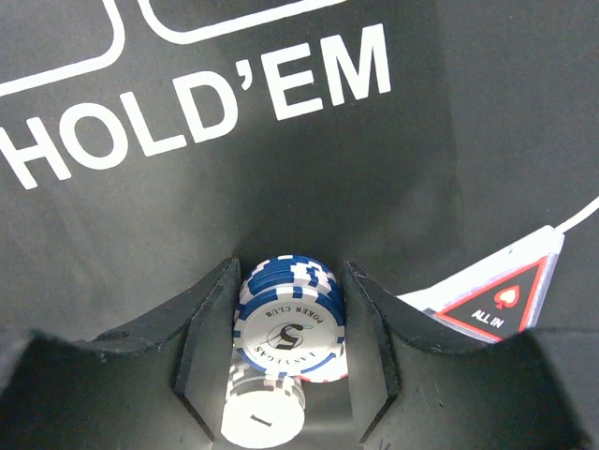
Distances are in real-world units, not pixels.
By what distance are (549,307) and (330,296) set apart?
12.5 centimetres

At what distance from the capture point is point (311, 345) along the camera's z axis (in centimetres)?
13.3

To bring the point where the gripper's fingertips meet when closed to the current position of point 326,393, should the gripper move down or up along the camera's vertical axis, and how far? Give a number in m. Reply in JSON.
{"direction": "down", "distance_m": 0.070}

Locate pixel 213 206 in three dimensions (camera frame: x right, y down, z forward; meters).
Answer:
(-0.032, -0.007, 0.141)

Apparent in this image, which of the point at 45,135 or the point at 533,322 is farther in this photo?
the point at 533,322

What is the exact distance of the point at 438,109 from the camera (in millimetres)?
133

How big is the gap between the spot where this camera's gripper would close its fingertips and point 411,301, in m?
0.061

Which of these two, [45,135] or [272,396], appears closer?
[45,135]

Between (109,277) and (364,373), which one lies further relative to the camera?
(109,277)

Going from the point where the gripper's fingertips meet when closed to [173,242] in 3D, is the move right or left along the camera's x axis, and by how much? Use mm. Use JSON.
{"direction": "left", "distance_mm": 46}

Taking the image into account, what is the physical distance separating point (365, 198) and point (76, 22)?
113 mm

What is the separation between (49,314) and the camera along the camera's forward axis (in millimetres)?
156

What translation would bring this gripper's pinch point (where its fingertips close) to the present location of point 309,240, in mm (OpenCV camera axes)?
(8, -12, 2)

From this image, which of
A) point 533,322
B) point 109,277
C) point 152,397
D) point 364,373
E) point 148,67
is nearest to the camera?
point 152,397

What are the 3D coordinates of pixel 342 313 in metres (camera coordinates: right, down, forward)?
(0.016, 0.032, 0.131)

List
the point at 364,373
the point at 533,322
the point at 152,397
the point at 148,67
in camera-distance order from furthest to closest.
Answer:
the point at 533,322, the point at 148,67, the point at 364,373, the point at 152,397

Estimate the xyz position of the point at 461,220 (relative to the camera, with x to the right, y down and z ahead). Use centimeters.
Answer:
(6.9, -0.1, 15.4)

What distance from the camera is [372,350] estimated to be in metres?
0.088

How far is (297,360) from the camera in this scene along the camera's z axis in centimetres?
13.6

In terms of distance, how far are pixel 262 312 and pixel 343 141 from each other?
68 mm

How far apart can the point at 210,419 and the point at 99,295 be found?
84mm

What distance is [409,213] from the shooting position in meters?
0.150

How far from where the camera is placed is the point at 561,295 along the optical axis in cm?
17.8

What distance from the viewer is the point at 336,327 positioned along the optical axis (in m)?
0.131

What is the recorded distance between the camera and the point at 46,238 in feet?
0.461

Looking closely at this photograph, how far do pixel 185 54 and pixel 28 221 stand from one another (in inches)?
3.40

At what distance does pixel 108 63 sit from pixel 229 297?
8.5 cm
